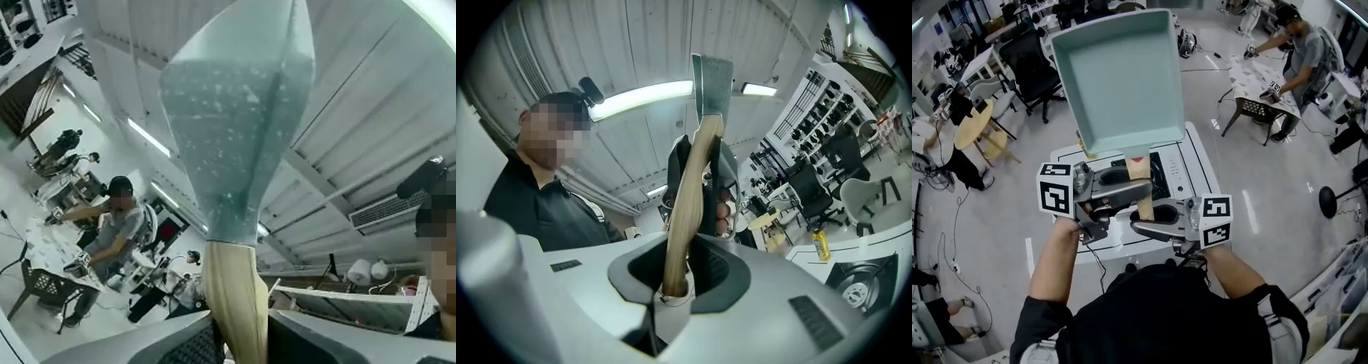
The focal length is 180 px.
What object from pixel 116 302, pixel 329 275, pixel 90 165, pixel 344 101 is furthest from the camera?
pixel 90 165

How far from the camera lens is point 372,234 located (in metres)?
1.466

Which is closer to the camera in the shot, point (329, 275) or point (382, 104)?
point (382, 104)

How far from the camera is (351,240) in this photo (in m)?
1.984

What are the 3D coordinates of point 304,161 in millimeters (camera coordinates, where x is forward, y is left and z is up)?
(1878, -840, 249)

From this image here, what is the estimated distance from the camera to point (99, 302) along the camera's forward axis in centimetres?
185.0

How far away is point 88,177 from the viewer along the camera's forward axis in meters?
4.049

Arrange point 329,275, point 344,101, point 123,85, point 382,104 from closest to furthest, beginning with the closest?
point 382,104, point 344,101, point 329,275, point 123,85

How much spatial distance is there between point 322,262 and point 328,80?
291.9 centimetres

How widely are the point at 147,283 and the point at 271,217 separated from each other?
251.9cm

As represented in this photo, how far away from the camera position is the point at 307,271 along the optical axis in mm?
2761

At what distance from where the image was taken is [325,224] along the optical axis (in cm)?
222.3

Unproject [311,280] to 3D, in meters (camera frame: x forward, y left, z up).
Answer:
(2.652, -1.504, -1.754)

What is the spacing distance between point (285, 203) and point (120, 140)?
14.567ft

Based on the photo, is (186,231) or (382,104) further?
(186,231)

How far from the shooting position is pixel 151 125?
3622 millimetres

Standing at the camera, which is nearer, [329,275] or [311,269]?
[329,275]

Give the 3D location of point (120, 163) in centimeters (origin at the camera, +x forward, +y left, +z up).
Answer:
(420.4, 268.1, 53.8)

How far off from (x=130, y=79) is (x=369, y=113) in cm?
363.8

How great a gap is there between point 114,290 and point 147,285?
643 mm

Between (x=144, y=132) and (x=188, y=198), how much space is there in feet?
5.957

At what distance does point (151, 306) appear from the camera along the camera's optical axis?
2.359 m

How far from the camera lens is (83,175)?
12.975ft
